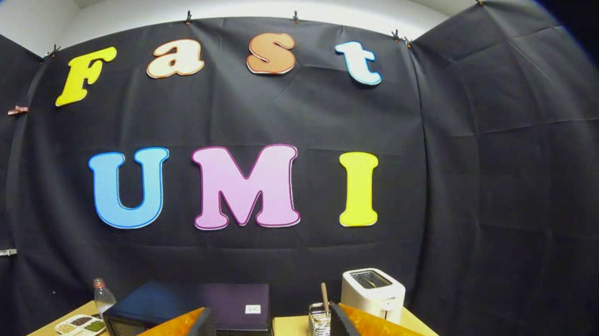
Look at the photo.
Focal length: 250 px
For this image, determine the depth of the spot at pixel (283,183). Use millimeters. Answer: 854 mm from the camera.
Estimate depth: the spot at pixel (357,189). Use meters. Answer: 0.91 m from the camera.
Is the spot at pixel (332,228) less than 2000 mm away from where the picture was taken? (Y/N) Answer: Y
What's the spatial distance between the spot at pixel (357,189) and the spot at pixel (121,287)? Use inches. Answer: They're about 39 in apart.
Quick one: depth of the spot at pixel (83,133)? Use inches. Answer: Depth: 29 in.
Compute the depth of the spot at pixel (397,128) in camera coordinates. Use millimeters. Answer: The spot at pixel (397,128) sits about 1011 mm away.
